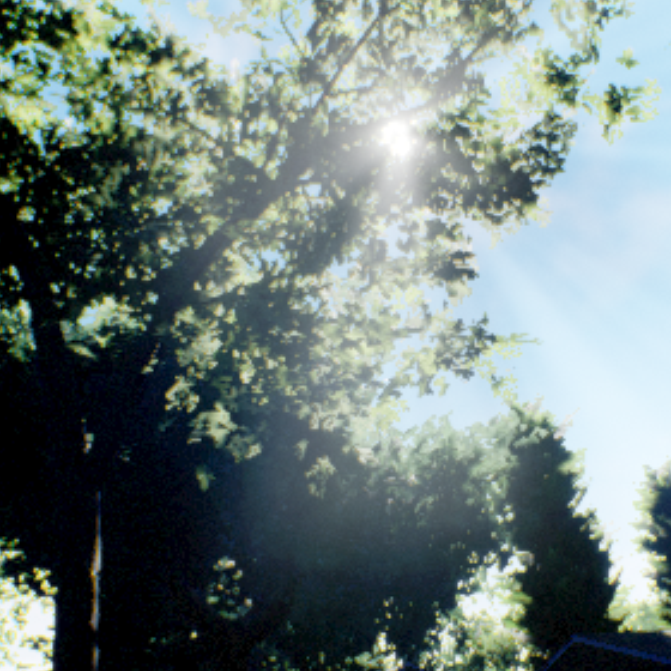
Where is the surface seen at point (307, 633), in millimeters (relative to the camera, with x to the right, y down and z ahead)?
(-1327, 15765, 39752)

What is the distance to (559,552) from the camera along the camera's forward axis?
37.6m

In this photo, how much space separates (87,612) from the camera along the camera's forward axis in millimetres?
7822

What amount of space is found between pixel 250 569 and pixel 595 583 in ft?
59.5

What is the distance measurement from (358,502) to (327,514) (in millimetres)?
8113

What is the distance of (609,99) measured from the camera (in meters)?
8.89

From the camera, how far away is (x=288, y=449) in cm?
3481

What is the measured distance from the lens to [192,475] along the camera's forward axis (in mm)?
34706

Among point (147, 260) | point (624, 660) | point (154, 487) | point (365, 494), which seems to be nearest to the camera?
point (147, 260)

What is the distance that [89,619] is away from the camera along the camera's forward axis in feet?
25.6

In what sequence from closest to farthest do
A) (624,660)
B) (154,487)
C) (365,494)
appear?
(624,660), (154,487), (365,494)

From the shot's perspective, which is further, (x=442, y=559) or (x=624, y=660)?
(x=442, y=559)

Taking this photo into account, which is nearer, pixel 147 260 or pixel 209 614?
pixel 147 260

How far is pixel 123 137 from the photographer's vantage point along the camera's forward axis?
8.85 metres

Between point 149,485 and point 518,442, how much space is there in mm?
16759

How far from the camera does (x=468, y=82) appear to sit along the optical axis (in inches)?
351

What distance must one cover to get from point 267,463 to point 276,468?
767 mm

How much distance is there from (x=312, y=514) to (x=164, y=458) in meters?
7.81

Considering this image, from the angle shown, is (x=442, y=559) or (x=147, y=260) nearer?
(x=147, y=260)

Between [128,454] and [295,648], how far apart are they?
14.5m

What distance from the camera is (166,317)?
7.95 metres

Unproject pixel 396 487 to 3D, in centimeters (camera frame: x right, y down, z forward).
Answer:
(317, 777, 3799)

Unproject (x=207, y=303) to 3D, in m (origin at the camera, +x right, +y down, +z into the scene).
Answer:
(-1.34, -0.31, 8.70)
